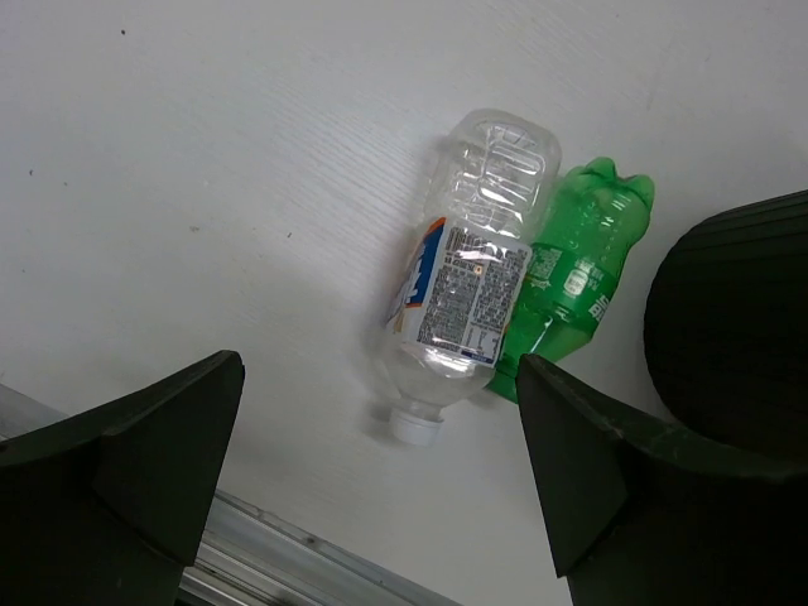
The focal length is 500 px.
(1) The white barcode label near <452, 306> is fixed in place; which horizontal direction should the green bottle near <599, 211> be shifted to reach it?
Solution: Left.
(2) On screen, relative to the green bottle near <599, 211>, is the white barcode label near <452, 306> up or down?
Solution: Down.
